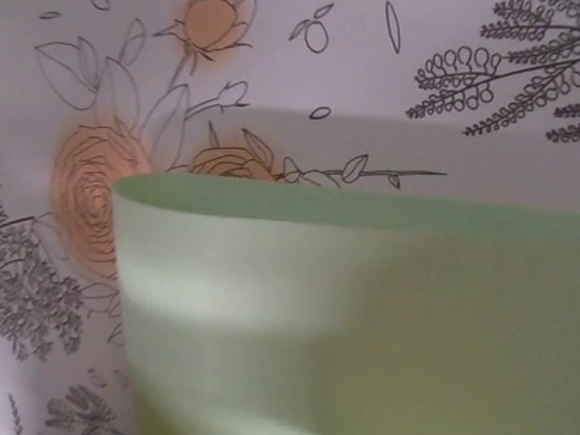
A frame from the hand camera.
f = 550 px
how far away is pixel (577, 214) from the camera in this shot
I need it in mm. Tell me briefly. Pixel (577, 214) appears at a camera distance of 83 mm.
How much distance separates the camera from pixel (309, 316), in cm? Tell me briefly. Seen from the camera, pixel (309, 316) lies at a depth of 9.5 cm.
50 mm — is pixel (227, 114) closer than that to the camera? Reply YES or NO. NO
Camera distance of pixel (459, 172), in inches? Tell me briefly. From the viewpoint of this photo, pixel (459, 172) is 3.6 in away.
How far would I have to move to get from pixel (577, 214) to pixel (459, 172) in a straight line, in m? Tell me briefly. Measured point to point, pixel (577, 214) and pixel (459, 172) are 0.019 m apart.
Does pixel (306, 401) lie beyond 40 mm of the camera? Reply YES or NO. YES
